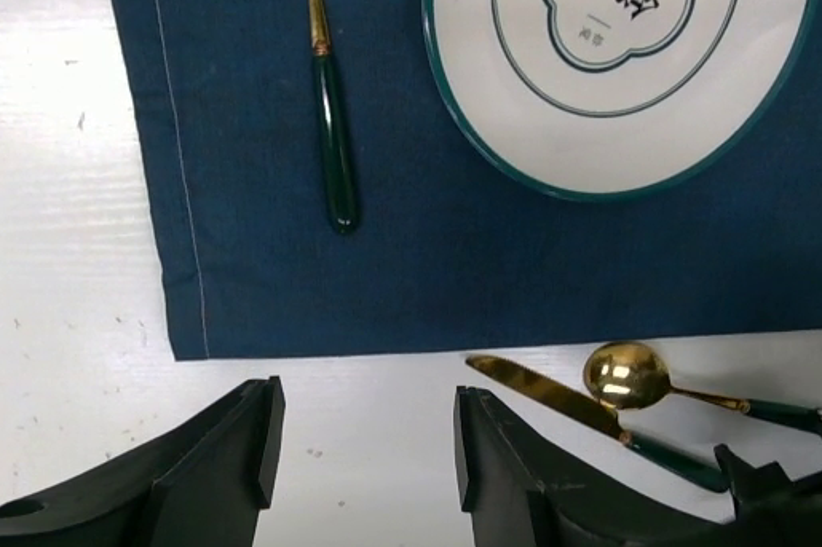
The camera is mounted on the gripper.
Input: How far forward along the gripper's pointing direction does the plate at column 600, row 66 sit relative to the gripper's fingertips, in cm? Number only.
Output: 20.3
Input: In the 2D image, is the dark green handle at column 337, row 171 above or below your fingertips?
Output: above
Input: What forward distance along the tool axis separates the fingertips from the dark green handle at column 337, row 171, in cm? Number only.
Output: 16.7
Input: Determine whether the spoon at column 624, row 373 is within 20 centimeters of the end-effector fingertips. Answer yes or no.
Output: no
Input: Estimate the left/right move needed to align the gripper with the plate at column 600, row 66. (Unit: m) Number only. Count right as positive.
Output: 0.105
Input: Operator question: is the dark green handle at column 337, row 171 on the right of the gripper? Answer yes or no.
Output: no
